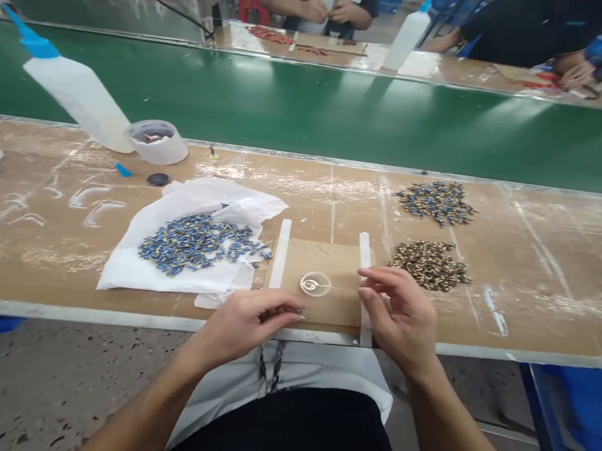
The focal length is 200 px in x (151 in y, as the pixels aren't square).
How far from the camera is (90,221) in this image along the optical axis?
27.2 centimetres

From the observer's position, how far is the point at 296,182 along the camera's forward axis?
381 millimetres

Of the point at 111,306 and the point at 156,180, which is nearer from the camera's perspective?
the point at 111,306

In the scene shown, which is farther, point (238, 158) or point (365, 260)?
point (238, 158)

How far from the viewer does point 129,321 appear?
8.83 inches

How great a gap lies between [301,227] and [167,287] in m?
0.221

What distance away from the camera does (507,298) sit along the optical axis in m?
0.340

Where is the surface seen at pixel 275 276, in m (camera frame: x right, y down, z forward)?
(-0.037, 0.097, 0.281)

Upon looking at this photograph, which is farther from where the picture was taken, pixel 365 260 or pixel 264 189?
pixel 264 189

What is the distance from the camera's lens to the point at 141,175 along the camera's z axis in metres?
0.325

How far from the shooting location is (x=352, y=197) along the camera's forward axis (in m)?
0.388

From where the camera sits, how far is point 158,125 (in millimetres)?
335

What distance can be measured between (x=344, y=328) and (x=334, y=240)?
0.161 meters

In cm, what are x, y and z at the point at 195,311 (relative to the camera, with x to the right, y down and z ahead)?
(-13.4, 14.6, 24.2)

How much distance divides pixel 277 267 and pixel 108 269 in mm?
216

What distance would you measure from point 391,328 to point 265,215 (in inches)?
8.94

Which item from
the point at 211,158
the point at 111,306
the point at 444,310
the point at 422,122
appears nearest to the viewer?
the point at 111,306

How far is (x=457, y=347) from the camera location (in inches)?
11.16

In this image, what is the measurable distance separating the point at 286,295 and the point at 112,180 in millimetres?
384

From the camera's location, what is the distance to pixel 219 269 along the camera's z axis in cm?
27.1

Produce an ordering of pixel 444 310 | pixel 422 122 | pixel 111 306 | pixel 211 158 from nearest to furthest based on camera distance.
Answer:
pixel 111 306 → pixel 444 310 → pixel 211 158 → pixel 422 122

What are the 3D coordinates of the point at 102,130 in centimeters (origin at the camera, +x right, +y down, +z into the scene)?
(-31.7, -20.0, 28.7)

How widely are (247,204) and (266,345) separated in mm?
358
